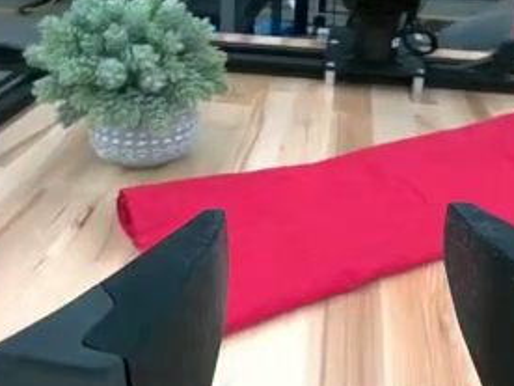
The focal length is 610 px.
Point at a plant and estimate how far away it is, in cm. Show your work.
Location: (133, 64)
Opposite edges: (41, 68), (217, 50)
Size in the image = √((217 - 41)² + (68 - 50)²) = 177 px
Physical size ≈ 13.8 cm
Distance from the camera = focal length × physical size / size in the image = 610 × 13.8 / 177 = 47.6 cm
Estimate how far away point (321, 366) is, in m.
0.321
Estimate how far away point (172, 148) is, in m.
0.504
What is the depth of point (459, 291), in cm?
9.8
